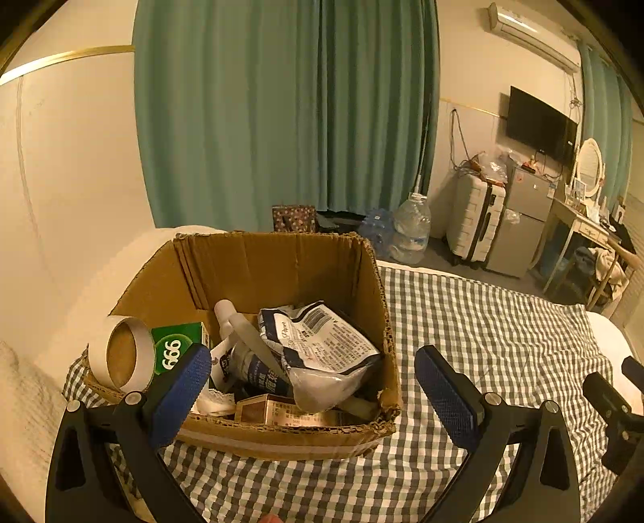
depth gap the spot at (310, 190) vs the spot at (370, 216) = 0.9 feet
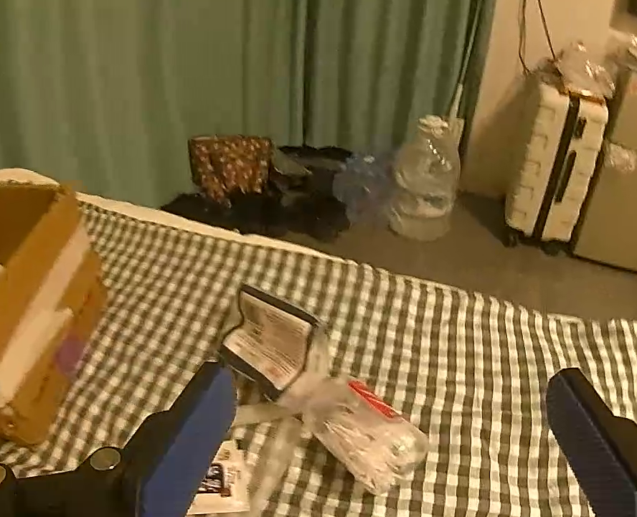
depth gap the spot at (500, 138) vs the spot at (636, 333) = 4.5 feet
